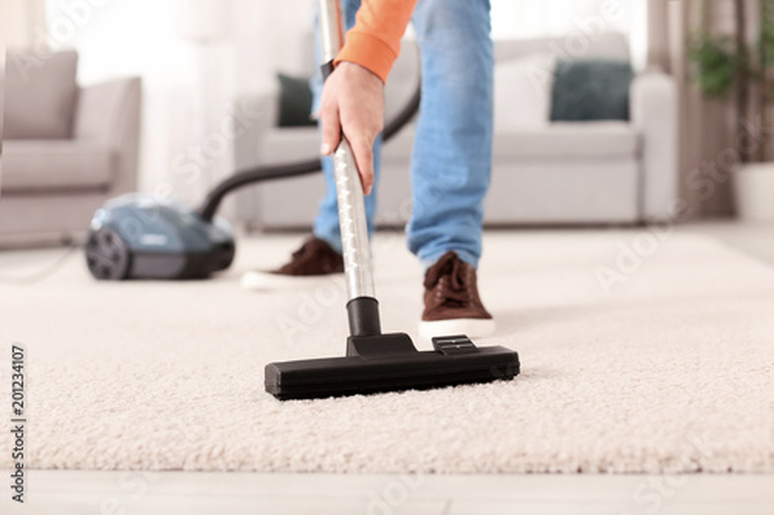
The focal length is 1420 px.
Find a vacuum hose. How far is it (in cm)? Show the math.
Location: (296, 166)
Edges: (198, 209), (418, 109)
Size in the image = sqrt((418 - 198)**2 + (209 - 109)**2) = 242 px
Real size ~ 67.3 cm
Distance = focal length * real size / size in the image = 1420 * 67.3 / 242 = 394.9 cm
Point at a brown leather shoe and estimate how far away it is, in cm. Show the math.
Location: (299, 268)
Edges: (243, 286), (339, 254)
Size in the image = sqrt((339 - 243)**2 + (286 - 254)**2) = 101 px
Real size ~ 26.6 cm
Distance = focal length * real size / size in the image = 1420 * 26.6 / 101 = 374.0 cm
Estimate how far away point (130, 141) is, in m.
5.36
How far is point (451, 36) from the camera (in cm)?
316.4
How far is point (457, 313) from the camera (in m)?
3.06
